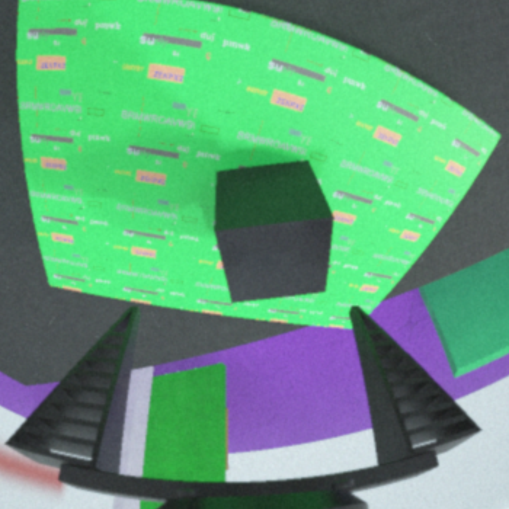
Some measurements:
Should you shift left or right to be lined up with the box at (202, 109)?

left

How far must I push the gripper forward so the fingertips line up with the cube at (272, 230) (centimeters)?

1.8

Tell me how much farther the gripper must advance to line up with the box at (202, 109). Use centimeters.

6.1

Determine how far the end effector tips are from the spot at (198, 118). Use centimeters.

8.6

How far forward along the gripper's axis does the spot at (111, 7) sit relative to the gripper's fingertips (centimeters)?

5.7

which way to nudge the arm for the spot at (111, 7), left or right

left

